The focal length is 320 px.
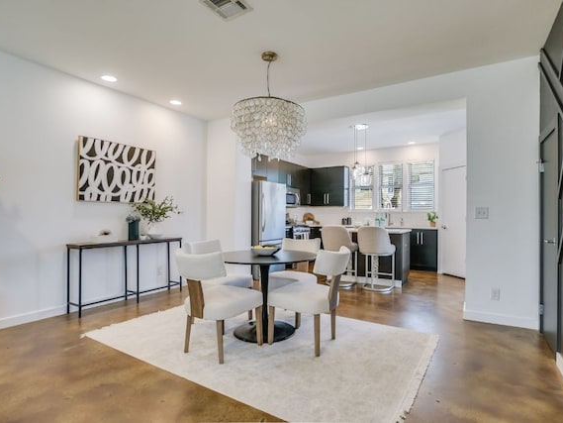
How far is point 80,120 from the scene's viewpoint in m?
3.81

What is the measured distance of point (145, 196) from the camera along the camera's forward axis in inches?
176

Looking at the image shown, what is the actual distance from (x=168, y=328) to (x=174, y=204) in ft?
7.39

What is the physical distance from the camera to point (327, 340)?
2.80m

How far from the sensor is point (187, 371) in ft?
7.47

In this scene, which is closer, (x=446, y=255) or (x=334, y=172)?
(x=446, y=255)

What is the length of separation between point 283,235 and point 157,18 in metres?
3.97

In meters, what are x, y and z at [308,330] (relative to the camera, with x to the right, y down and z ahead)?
(0.26, 1.14, 3.05)

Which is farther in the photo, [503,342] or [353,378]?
[503,342]

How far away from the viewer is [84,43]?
9.78ft

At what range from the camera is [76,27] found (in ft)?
8.96

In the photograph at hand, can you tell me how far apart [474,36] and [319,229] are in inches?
215

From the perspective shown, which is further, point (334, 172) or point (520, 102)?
point (334, 172)

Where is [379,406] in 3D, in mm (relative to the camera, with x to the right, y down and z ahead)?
(572, 1135, 1831)

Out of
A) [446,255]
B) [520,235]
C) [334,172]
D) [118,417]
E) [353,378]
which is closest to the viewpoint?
[118,417]

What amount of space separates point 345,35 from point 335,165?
5249mm

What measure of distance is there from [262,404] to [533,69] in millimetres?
3865

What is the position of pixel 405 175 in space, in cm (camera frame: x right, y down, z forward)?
(277, -79, 700)

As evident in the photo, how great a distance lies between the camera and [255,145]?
327cm

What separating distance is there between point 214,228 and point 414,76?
12.0 feet

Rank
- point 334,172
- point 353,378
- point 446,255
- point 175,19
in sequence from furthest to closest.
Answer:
point 334,172, point 446,255, point 175,19, point 353,378

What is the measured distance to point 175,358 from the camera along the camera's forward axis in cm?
249

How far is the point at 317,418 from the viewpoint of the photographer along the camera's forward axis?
173 cm
